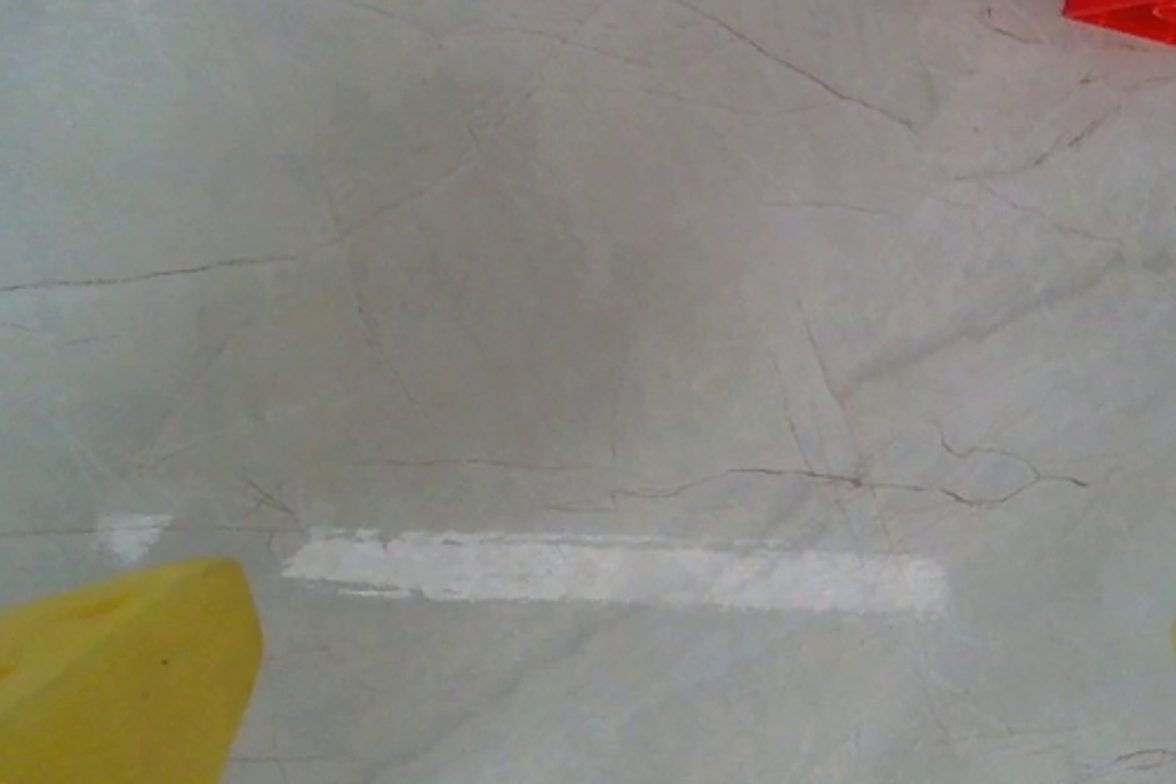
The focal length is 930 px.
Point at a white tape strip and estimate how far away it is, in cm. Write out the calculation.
Position in the image: (616, 571)
Endpoints: (285, 561), (944, 581)
Span in the image = sqrt((944 - 285)^2 + (581 - 561)^2) = 659 px
Real span: about 12.1 cm
Distance from the camera = focal length * real span / span in the image = 930 * 12.1 / 659 = 17.1 cm
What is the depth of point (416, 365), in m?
0.150
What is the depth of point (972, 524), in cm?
18.3
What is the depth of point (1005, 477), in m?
0.184
